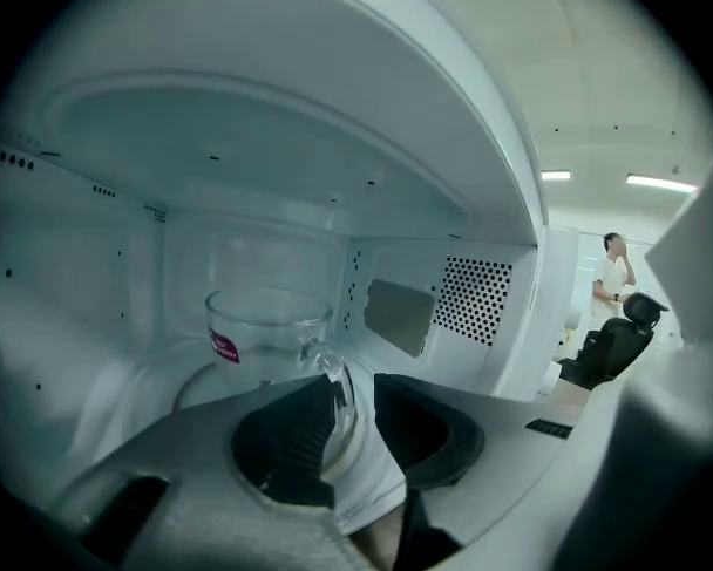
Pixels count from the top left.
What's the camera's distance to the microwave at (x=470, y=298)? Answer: 137 mm
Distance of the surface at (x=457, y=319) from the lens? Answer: 145 mm
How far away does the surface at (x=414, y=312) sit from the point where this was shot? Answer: 187 mm
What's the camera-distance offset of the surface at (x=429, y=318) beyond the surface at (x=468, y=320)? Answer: 30 mm
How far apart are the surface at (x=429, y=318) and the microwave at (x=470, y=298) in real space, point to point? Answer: 47 mm
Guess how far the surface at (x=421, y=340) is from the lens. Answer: 175 mm
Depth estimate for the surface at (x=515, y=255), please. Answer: 106 mm
